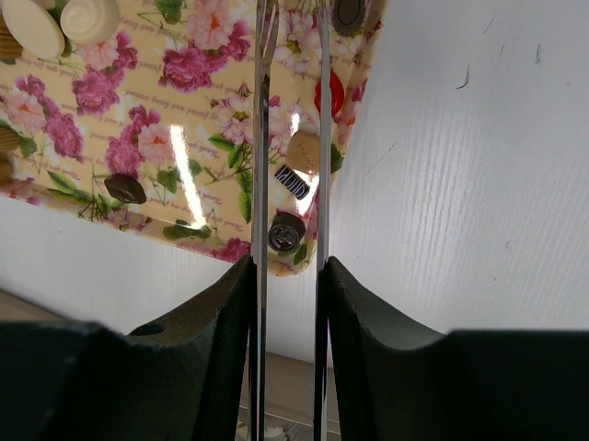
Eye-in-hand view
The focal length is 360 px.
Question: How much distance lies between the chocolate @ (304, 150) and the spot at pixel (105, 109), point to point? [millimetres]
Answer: approx. 146 millimetres

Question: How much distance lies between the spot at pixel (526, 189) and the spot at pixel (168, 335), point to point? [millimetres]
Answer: approx. 253 millimetres

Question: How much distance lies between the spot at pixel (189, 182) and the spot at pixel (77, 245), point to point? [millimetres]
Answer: approx. 127 millimetres

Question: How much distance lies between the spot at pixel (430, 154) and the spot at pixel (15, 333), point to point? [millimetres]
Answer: approx. 244 millimetres

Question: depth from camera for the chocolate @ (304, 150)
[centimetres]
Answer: approx. 23.9 centimetres

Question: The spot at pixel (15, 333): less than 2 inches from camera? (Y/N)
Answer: Y

